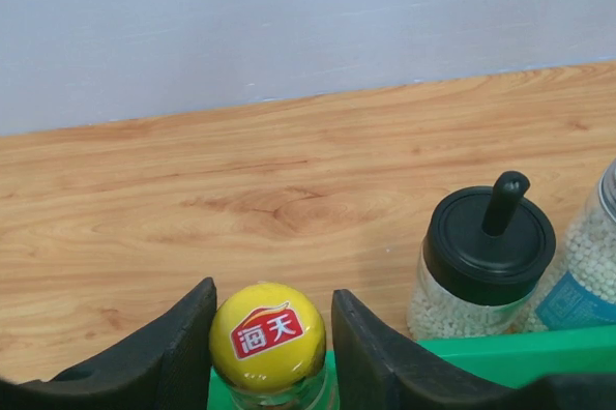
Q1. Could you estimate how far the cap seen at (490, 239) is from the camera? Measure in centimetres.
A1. Approximately 22 centimetres.

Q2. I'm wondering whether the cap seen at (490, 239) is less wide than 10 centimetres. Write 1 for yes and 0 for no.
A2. 1

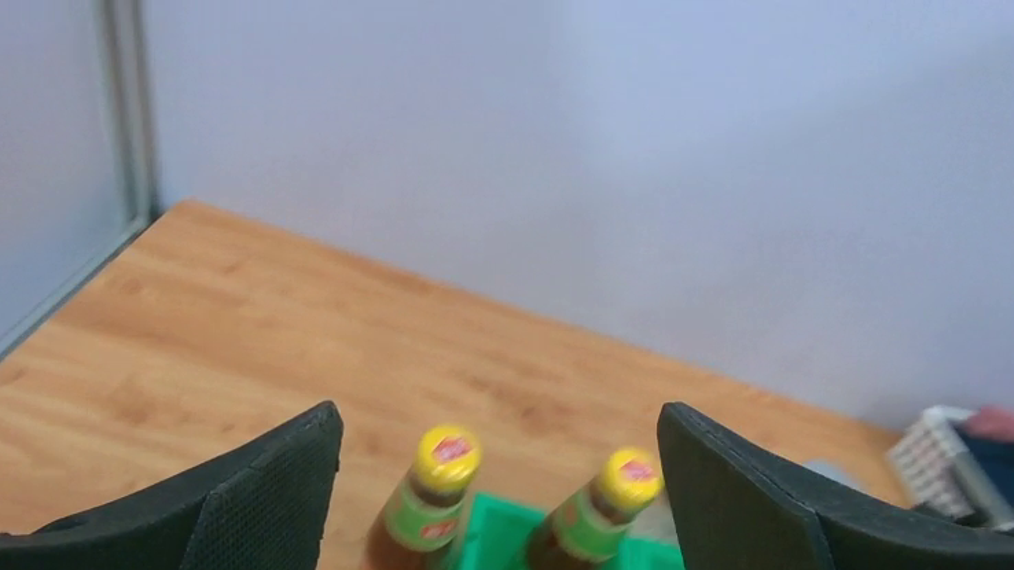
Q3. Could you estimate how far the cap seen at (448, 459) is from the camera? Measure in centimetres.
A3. Approximately 29 centimetres.

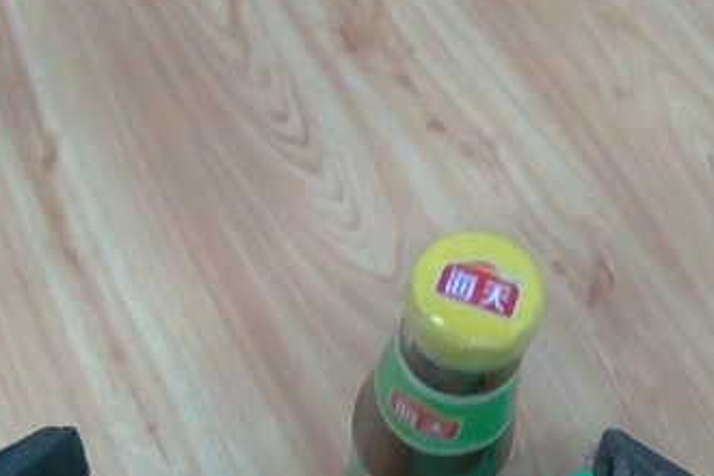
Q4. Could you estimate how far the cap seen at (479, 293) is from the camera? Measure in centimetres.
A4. Approximately 22 centimetres.

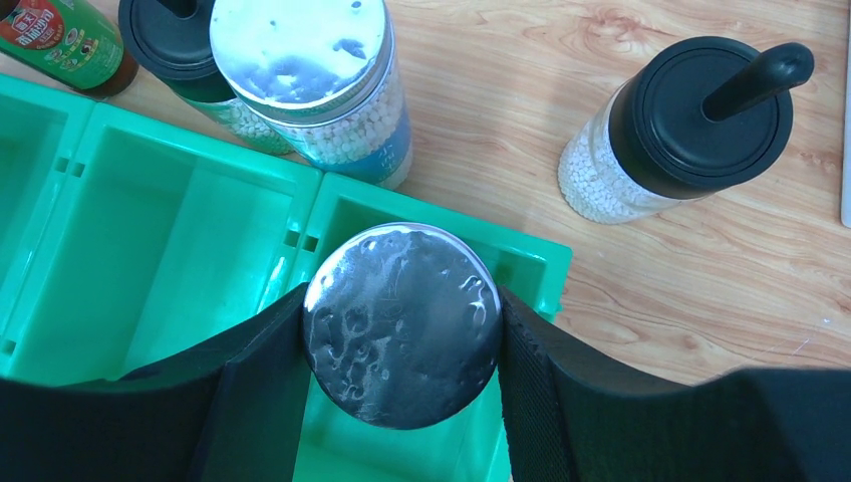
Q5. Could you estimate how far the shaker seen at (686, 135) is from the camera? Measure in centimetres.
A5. Approximately 17 centimetres.

